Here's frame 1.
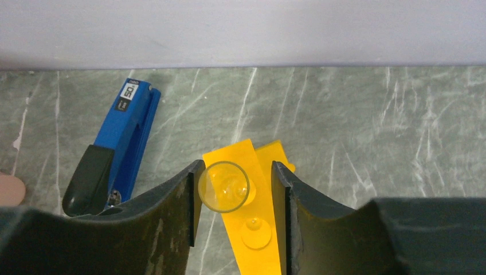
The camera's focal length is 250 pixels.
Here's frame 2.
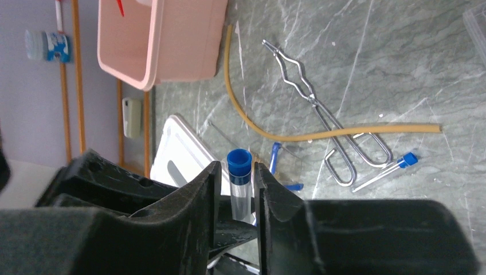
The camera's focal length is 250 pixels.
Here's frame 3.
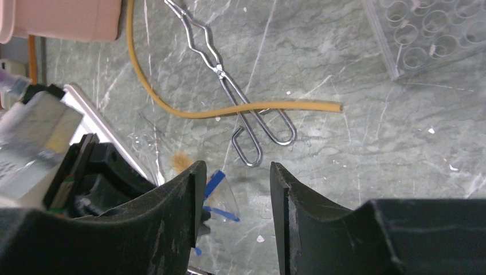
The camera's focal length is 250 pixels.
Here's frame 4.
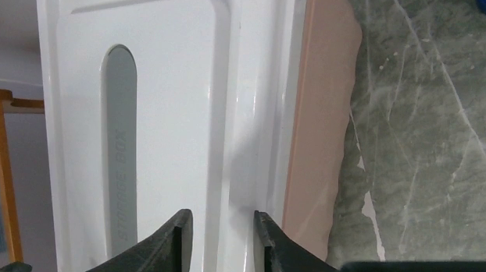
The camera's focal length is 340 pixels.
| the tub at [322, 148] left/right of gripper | right |
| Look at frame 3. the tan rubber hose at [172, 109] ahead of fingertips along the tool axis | 17.0 cm |
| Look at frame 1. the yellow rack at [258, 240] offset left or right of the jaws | 1.3 cm right |
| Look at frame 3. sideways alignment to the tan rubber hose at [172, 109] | 9.9 cm left |
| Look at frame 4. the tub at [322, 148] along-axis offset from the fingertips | 7.4 cm |
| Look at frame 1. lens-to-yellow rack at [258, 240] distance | 17.3 cm |
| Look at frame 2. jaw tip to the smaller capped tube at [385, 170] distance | 22.0 cm |
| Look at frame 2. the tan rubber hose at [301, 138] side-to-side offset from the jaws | 8.2 cm right |
